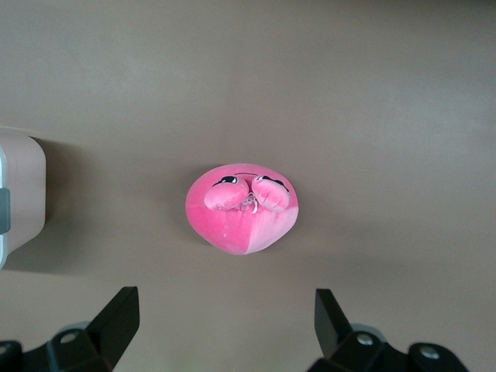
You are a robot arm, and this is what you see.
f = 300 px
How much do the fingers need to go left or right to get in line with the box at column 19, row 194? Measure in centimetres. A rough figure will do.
left 34 centimetres
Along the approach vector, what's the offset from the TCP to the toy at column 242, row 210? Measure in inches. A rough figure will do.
10 inches
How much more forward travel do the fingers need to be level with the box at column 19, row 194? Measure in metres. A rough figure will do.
0.29 metres
